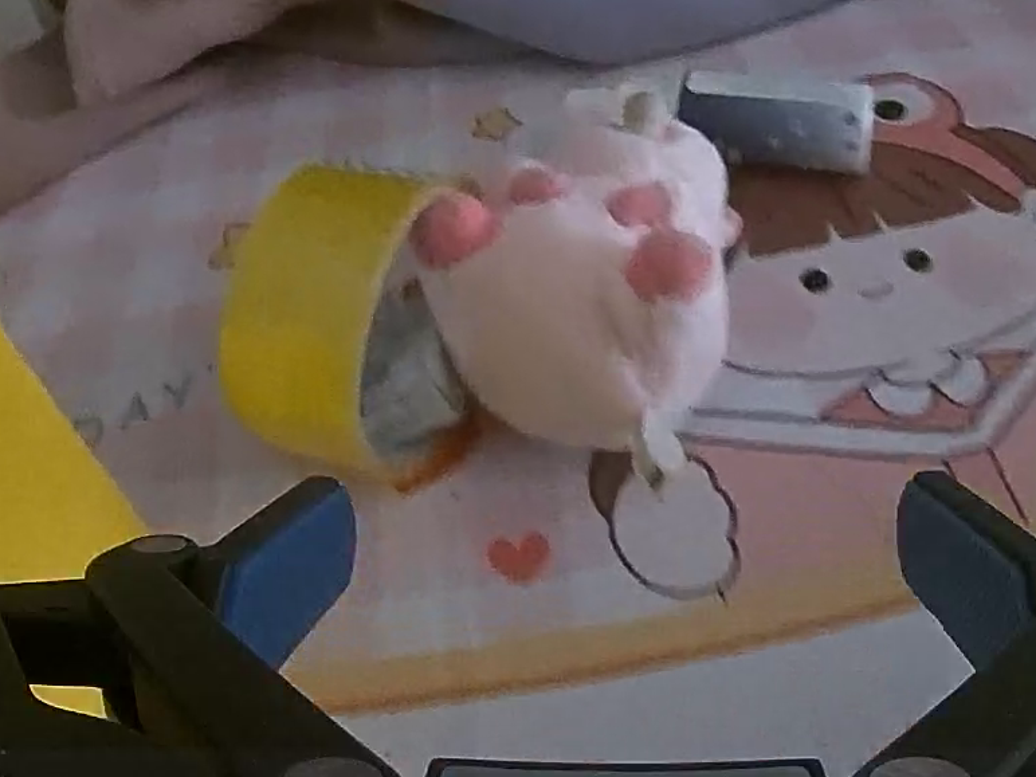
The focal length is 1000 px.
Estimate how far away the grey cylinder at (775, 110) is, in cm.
37.5
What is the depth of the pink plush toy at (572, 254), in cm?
26.1
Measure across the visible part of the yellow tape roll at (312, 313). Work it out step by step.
Physical size: about 8.7 cm
Edge pixels: (329, 165), (355, 479)
Size in the image = sqrt((355 - 329)^2 + (479 - 165)^2) = 315 px
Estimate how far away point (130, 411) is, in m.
0.313
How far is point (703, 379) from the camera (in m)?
0.264
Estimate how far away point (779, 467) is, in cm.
28.2
